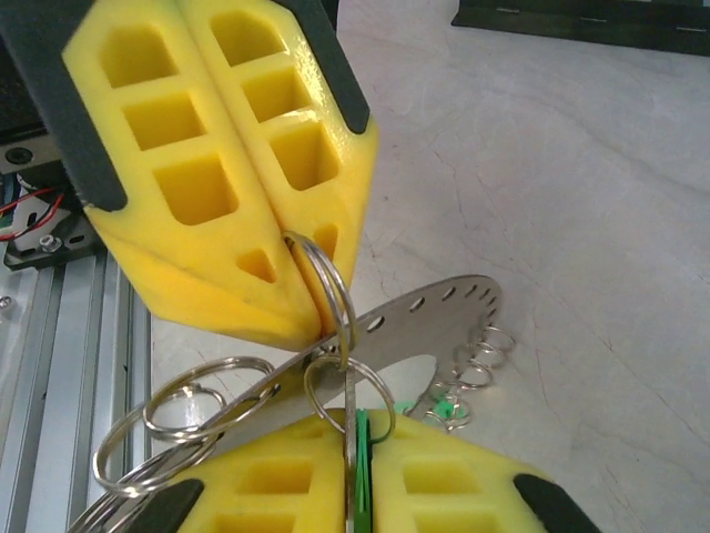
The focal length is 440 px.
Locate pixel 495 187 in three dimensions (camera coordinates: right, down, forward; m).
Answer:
(0.107, -0.059, 0.320)

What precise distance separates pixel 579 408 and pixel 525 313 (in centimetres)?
5.8

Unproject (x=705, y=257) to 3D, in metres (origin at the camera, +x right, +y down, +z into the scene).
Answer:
(0.221, -0.007, 0.268)

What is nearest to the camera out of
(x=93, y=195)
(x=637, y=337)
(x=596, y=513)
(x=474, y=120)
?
(x=93, y=195)

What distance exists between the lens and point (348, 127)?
7.7cm

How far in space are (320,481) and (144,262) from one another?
0.04m

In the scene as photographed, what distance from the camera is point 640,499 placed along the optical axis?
0.643ft

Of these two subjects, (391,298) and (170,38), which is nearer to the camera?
(170,38)

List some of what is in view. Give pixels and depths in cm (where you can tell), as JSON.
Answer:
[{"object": "grey perforated plate", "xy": [445, 310]}, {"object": "green tag", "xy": [358, 468], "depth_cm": 6.8}]

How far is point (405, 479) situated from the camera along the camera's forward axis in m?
0.07

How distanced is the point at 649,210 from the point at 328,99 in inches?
11.84

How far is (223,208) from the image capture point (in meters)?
0.08

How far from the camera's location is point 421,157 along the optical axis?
0.35 metres

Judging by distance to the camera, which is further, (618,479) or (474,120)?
(474,120)

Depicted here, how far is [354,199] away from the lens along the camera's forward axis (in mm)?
75

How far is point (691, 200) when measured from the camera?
29.6cm

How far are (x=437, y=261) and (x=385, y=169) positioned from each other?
9.7 centimetres

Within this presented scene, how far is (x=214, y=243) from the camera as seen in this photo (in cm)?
6.6
